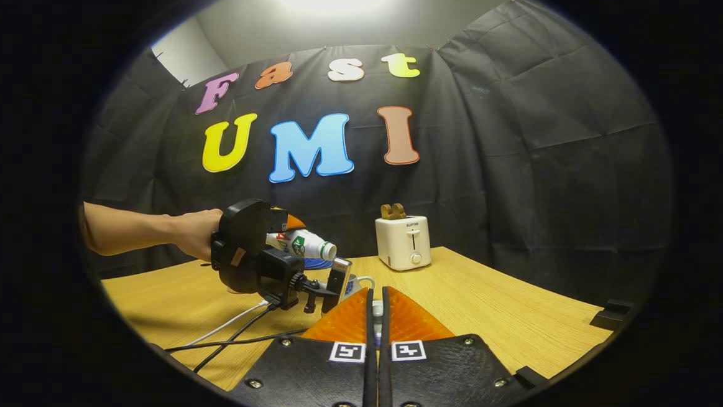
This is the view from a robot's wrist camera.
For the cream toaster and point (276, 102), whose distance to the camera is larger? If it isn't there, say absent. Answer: point (276, 102)
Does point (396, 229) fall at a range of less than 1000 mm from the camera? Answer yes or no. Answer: Yes
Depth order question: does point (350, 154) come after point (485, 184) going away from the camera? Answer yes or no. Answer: Yes
